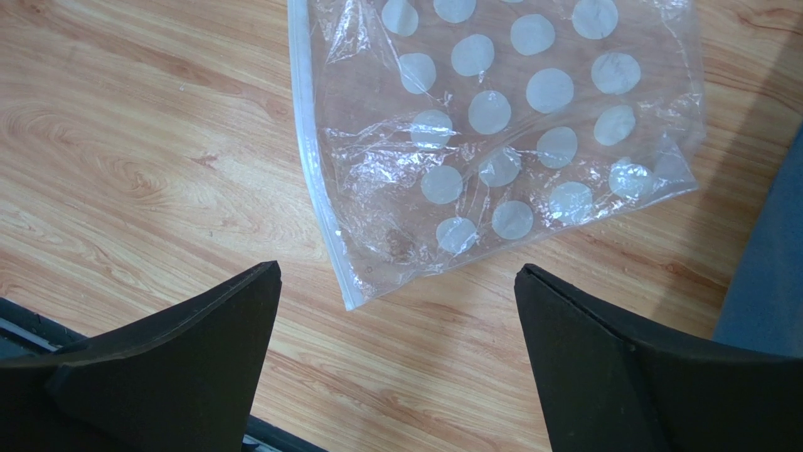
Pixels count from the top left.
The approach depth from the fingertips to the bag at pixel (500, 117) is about 16 cm.
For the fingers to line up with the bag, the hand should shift 7 cm right.
